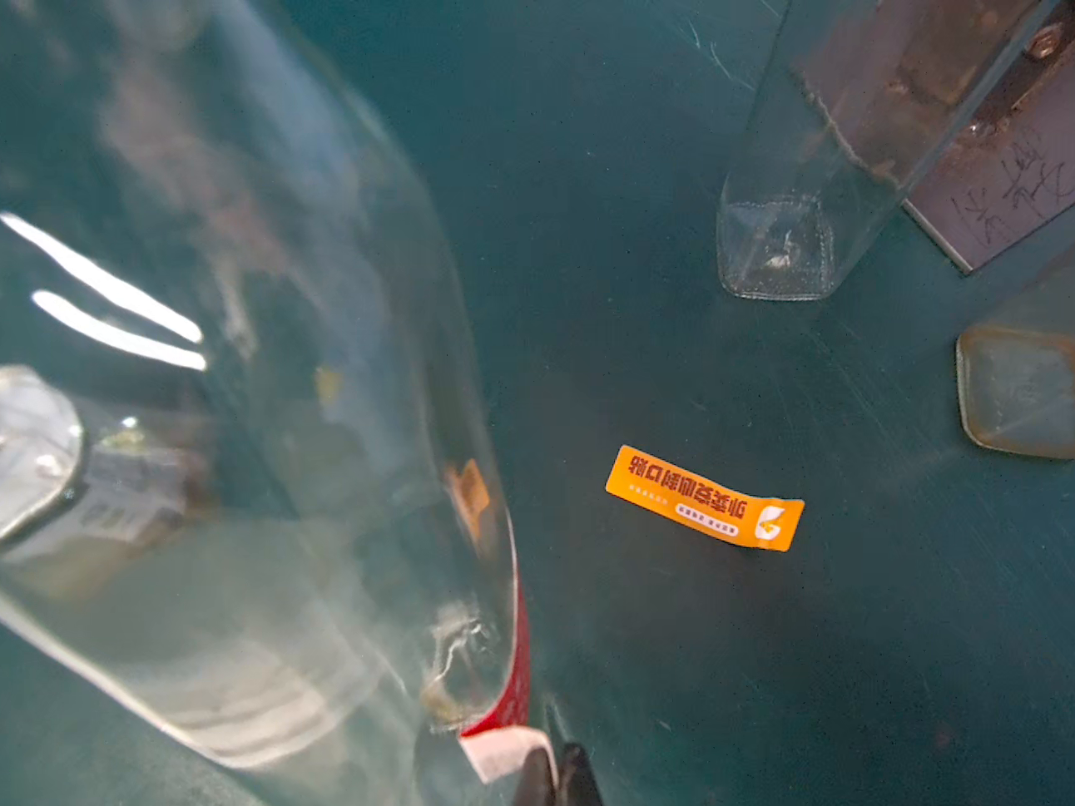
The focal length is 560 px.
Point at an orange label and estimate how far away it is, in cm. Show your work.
Pixel: (751, 521)
Edges: (611, 473), (794, 531)
Span in pixels = √((794 - 611)² + (531 - 473)²) = 192 px
Real span ≈ 7.5 cm
Distance from the camera = focal length · real span / span in pixels = 560 · 7.5 / 192 = 21.9 cm
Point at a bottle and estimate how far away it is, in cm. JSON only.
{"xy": [879, 71], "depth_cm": 16.8}
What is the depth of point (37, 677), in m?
0.23
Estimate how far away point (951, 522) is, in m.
0.23
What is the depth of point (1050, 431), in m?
0.22
